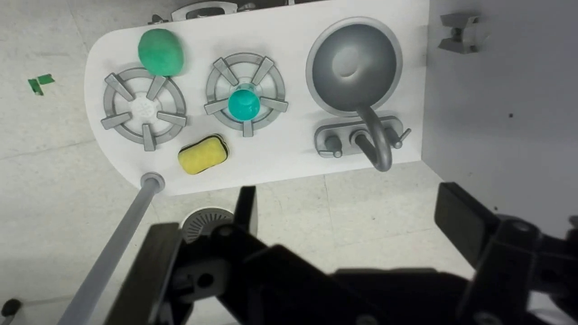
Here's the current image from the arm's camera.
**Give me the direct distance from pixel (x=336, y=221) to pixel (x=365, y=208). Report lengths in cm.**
approximately 11.9cm

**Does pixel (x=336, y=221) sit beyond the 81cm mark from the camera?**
yes

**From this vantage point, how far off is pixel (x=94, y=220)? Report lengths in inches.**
approximately 46.5in

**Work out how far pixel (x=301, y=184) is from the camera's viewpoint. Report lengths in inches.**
approximately 45.7in

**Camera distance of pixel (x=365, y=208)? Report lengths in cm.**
approximately 121.8cm

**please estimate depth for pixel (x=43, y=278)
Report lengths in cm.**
approximately 127.0cm

